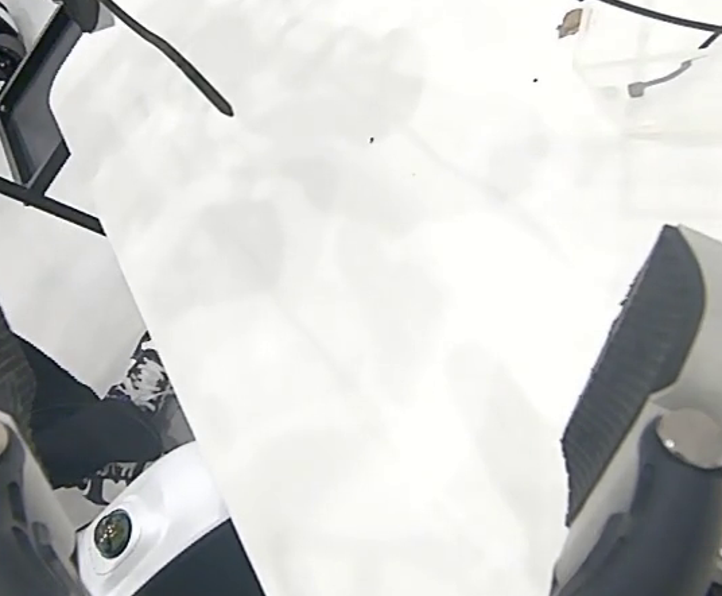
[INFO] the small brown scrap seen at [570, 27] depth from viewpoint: 25.4 centimeters
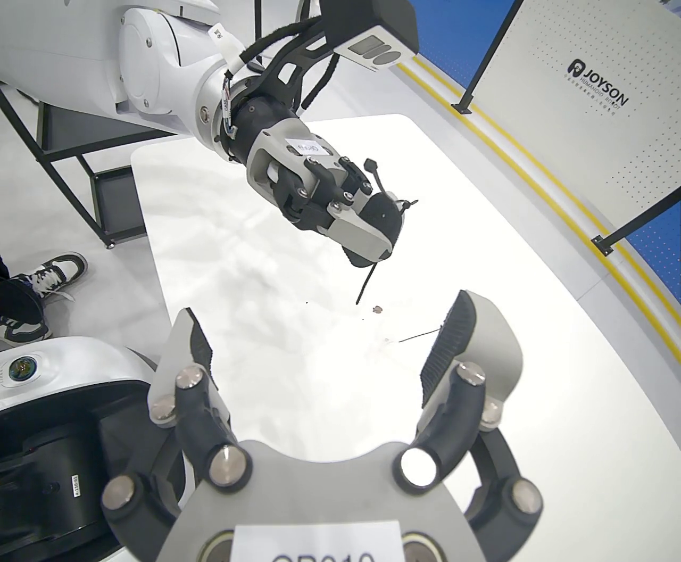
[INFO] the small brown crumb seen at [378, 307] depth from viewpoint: 35.3 centimeters
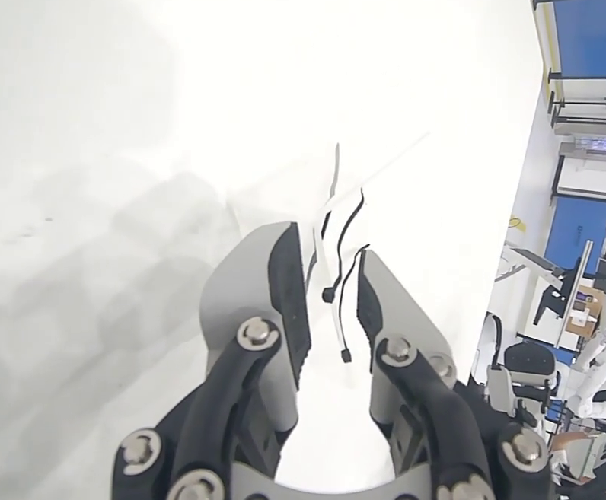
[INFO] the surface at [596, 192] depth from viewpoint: 398.9 centimeters
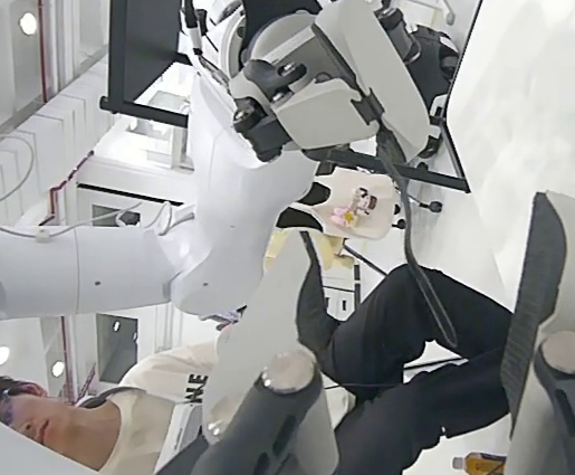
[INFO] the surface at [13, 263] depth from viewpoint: 55.4 centimeters
